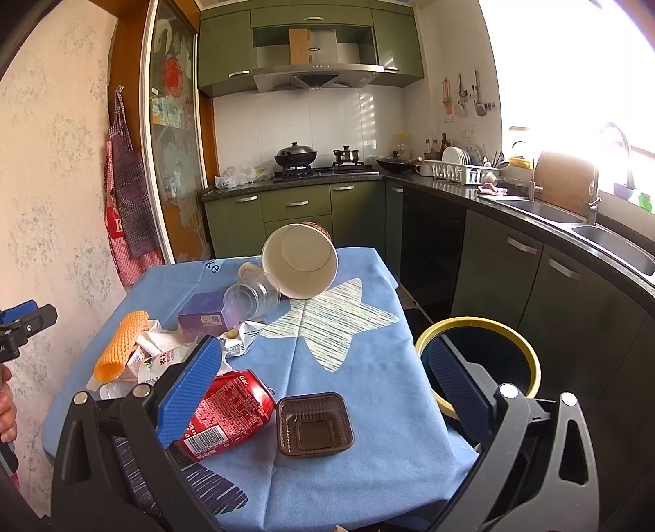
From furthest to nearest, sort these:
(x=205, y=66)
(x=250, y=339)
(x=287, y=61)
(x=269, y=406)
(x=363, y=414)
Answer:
(x=287, y=61)
(x=205, y=66)
(x=250, y=339)
(x=363, y=414)
(x=269, y=406)

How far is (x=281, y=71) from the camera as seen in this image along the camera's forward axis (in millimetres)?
1297

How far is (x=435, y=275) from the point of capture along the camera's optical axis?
119.5cm

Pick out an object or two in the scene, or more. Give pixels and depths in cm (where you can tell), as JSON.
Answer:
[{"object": "dented red cola can", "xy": [227, 413], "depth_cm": 19.6}, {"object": "clear plastic cup", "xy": [252, 301]}, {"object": "tipped paper noodle bowl", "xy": [301, 260], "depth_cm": 46.3}, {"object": "blue cloth", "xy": [360, 368], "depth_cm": 29.7}, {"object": "brown plastic tray", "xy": [315, 424], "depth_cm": 22.9}]

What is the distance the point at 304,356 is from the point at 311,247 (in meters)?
0.19

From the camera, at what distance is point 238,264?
1.872 ft

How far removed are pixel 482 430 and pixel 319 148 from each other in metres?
2.18

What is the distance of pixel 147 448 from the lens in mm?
41

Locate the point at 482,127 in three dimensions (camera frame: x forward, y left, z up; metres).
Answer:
(1.178, -0.994, 0.881)

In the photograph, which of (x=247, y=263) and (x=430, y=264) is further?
(x=430, y=264)

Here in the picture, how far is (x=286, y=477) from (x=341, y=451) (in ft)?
0.19

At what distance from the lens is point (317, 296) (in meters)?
0.46

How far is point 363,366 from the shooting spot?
30.1 cm

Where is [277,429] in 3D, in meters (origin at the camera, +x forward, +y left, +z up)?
(0.198, 0.044, -0.152)

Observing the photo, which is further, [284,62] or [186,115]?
[284,62]

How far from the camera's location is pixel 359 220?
1742 millimetres

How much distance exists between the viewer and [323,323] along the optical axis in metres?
0.39

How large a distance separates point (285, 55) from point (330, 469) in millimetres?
2410
